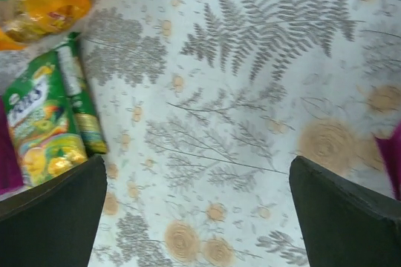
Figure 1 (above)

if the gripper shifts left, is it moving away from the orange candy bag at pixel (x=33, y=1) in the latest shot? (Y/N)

N

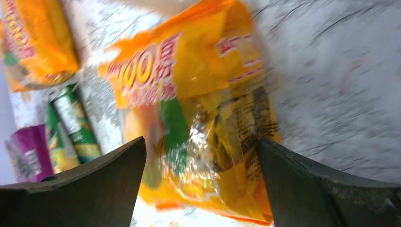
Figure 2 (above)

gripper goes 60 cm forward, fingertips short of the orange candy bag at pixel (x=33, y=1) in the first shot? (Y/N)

N

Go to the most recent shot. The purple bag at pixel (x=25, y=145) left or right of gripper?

left

